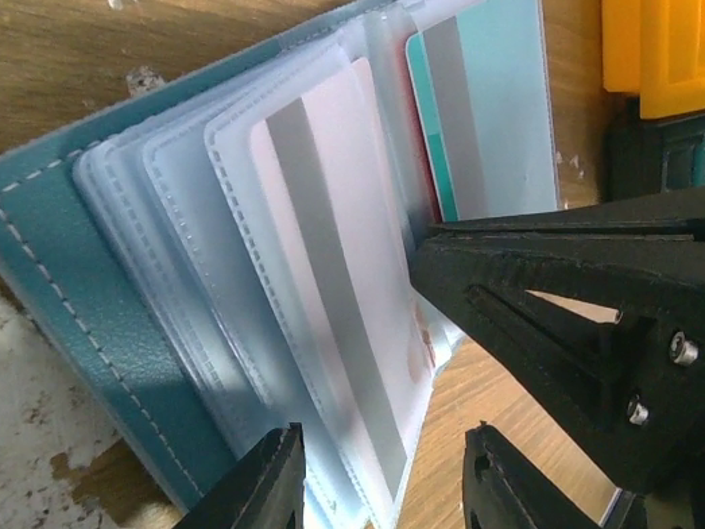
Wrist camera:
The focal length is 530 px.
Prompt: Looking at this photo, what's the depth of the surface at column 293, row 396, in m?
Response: 0.094

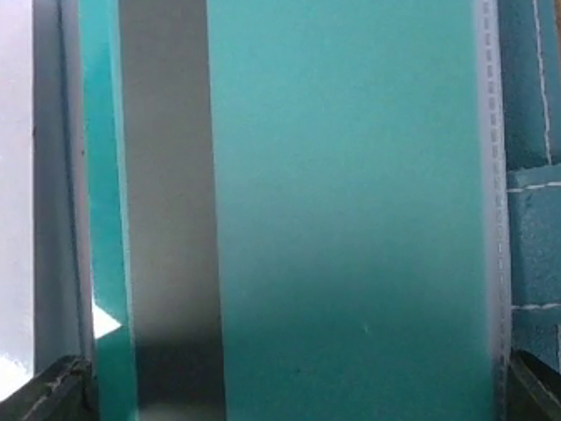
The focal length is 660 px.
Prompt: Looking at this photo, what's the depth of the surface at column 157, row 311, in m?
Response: 0.090

